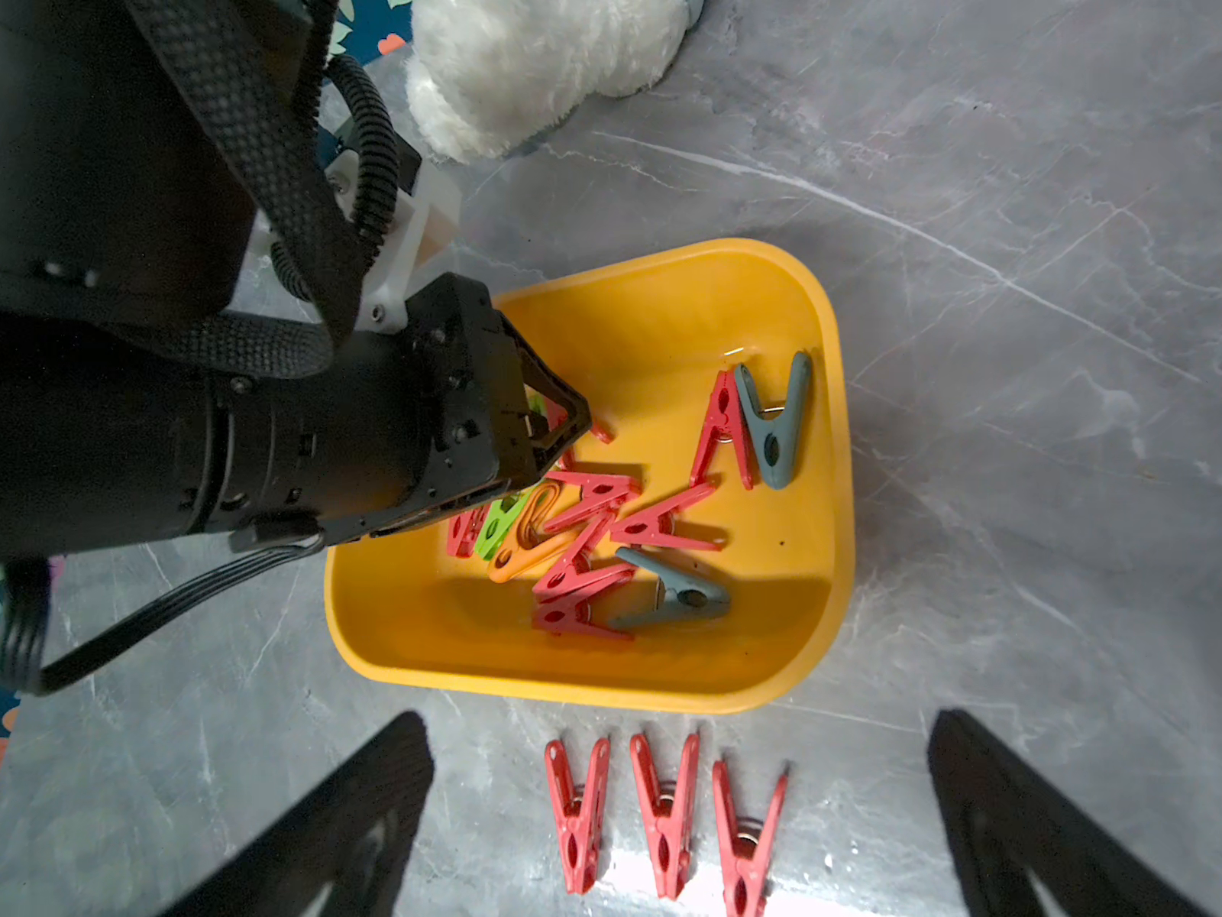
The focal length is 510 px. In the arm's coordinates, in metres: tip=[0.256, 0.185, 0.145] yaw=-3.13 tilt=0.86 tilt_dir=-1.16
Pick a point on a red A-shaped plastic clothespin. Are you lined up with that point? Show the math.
Red A-shaped plastic clothespin: at (576, 810)
Where the gripper would land if lowered straight down: (761, 696)
Error right in the image ≈ -0.103 m
Error up in the image ≈ -0.056 m
Image right, in the arm's axes = (cos(yaw), sin(yaw)) = (cos(-3.13), sin(-3.13)) = (-1.000, -0.012)
Image up, in the arm's axes = (-sin(yaw), cos(yaw)) = (0.012, -1.000)
Move = error right · image right + error up · image up = -0.103 · (-1.000, -0.012) + (-0.056) · (0.012, -1.000) = (0.102, 0.057) m
Goal = tip + move = (0.256, 0.185) + (0.102, 0.057) = (0.358, 0.242) m
Distance to move = √(0.102² + 0.057²) = 0.117 m
Lined up (within 0.02 m)? 0.117 ≥ 0.02, so no
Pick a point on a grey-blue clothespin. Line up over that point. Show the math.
Grey-blue clothespin: at (774, 434)
Where the gripper would land if lowered straight down: (761, 696)
Error right in the image ≈ -0.001 m
Error up in the image ≈ 0.095 m
Image right, in the arm's axes = (cos(yaw), sin(yaw)) = (cos(-3.13), sin(-3.13)) = (-1.000, -0.012)
Image up, in the arm's axes = (-sin(yaw), cos(yaw)) = (0.012, -1.000)
Move = error right · image right + error up · image up = -0.001 · (-1.000, -0.012) + 0.095 · (0.012, -1.000) = (0.002, -0.095) m
Goal = tip + move = (0.256, 0.185) + (0.002, -0.095) = (0.258, 0.090) m
Distance to move = √(0.002² + (-0.095)²) = 0.095 m
Lined up already (within 0.02 m)? 0.095 ≥ 0.02, so no
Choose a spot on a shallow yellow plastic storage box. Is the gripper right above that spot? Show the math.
Shallow yellow plastic storage box: at (637, 329)
Where the gripper would land if lowered straight down: (761, 696)
Error right in the image ≈ -0.060 m
Error up in the image ≈ 0.148 m
Image right, in the arm's axes = (cos(yaw), sin(yaw)) = (cos(-3.13), sin(-3.13)) = (-1.000, -0.012)
Image up, in the arm's axes = (-sin(yaw), cos(yaw)) = (0.012, -1.000)
Move = error right · image right + error up · image up = -0.060 · (-1.000, -0.012) + 0.148 · (0.012, -1.000) = (0.062, -0.147) m
Goal = tip + move = (0.256, 0.185) + (0.062, -0.147) = (0.318, 0.038) m
Distance to move = √(0.062² + (-0.147)²) = 0.160 m
Lined up (within 0.02 m)? 0.160 ≥ 0.02, so no
